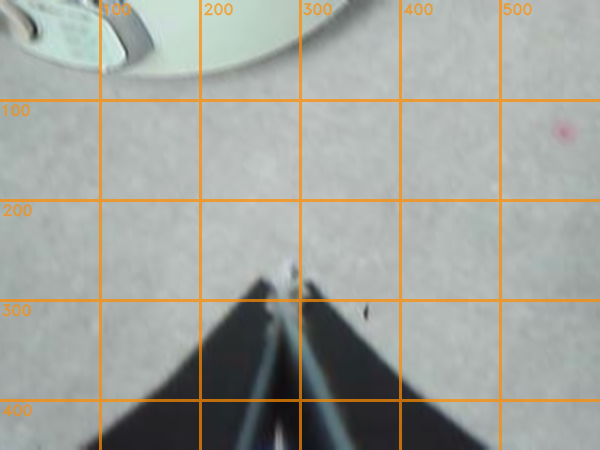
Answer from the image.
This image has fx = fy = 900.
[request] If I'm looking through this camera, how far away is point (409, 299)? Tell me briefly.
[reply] The z-distance from the camera to point (409, 299) is 43.3 cm.
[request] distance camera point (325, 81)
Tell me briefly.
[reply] The depth at point (325, 81) is 45.3 cm.
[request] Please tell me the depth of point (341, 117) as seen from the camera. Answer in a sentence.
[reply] As far as I can tell, point (341, 117) is 44.9 cm from the camera.
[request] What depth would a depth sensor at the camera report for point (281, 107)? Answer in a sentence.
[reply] From the viewpoint of this photo, point (281, 107) is 45.0 cm away.
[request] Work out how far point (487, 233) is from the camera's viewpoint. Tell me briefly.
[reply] The depth at point (487, 233) is 43.8 cm.
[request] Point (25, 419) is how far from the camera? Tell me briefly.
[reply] The photo places point (25, 419) at a depth of 42.3 cm.
